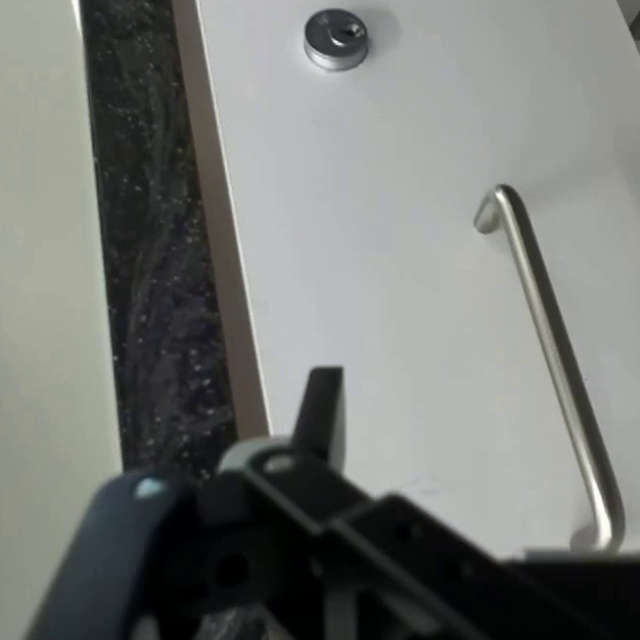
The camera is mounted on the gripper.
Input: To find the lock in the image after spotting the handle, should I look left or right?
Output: left
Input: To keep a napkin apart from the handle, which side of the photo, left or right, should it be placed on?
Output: left
